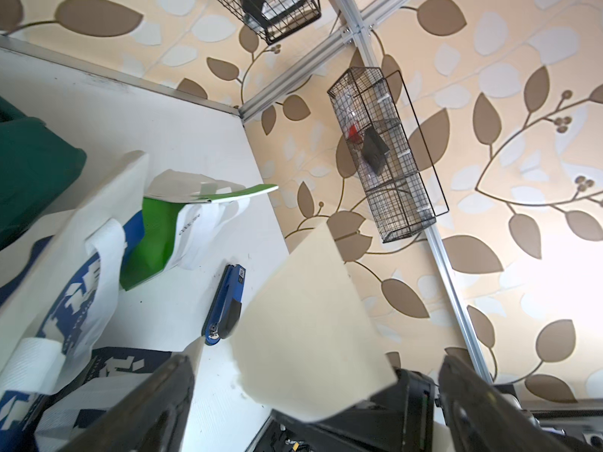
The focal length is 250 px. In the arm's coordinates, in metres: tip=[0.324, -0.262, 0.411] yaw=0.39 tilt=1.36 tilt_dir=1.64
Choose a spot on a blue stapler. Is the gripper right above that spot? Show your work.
Blue stapler: pixel (225, 305)
Spot straight below the gripper: (38, 420)
Error right in the image ≈ 0.201 m
Error up in the image ≈ 0.192 m
Image right, in the arm's axes = (cos(yaw), sin(yaw)) = (cos(0.39), sin(0.39)) = (0.925, 0.380)
Image up, in the arm's axes = (-sin(yaw), cos(yaw)) = (-0.380, 0.925)
Move = error right * image right + error up * image up = 0.201 * (0.925, 0.380) + 0.192 * (-0.380, 0.925) = (0.113, 0.254) m
Goal = tip + move = (0.324, -0.262) + (0.113, 0.254) = (0.437, -0.008) m
Distance to move = sqrt(0.113^2 + 0.254^2) = 0.278 m
Lined up (within 0.02 m)? 0.278 >= 0.02, so no
